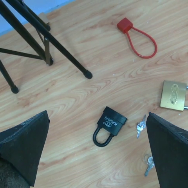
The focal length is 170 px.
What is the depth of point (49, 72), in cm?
48.6
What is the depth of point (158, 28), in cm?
46.4
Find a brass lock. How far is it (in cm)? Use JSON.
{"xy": [174, 95], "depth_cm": 38.2}
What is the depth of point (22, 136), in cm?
9.7
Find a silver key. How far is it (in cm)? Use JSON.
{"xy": [141, 126], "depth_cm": 38.7}
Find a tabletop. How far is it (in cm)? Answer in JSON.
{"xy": [86, 164], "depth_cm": 38.6}
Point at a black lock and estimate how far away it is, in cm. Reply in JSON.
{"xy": [110, 125], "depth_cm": 37.7}
